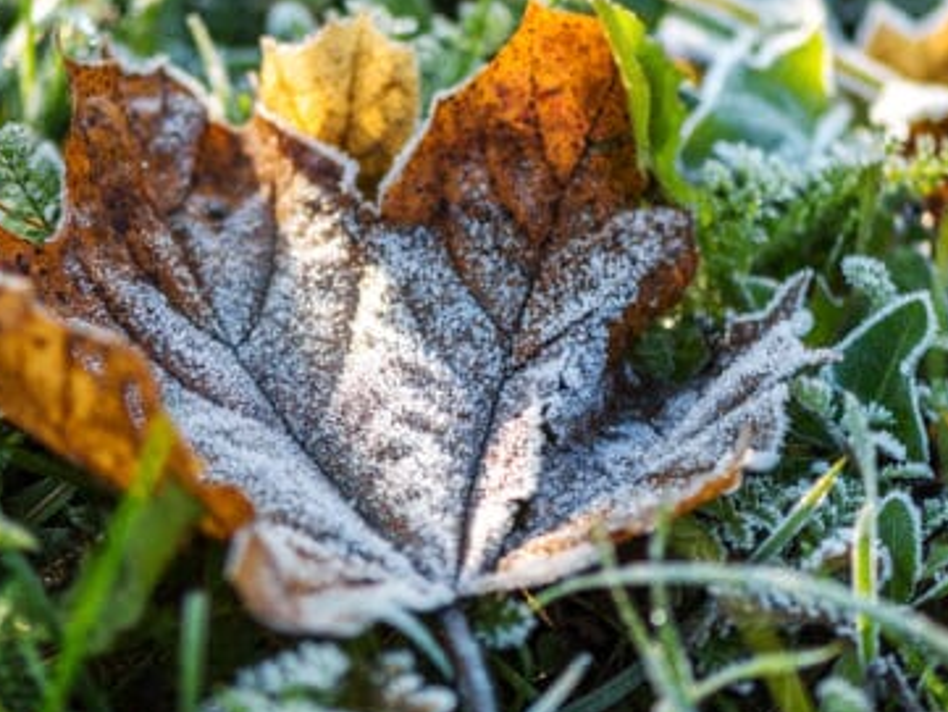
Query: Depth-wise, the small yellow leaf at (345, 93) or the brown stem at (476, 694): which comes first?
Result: brown stem
